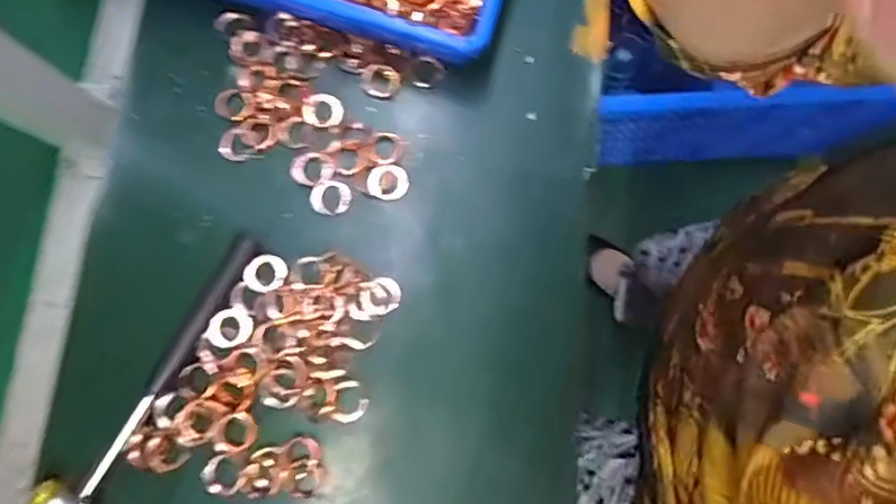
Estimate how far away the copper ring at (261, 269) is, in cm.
49.4
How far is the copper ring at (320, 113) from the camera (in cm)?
52.9
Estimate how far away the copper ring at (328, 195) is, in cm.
50.9
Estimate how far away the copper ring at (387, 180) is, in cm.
51.2
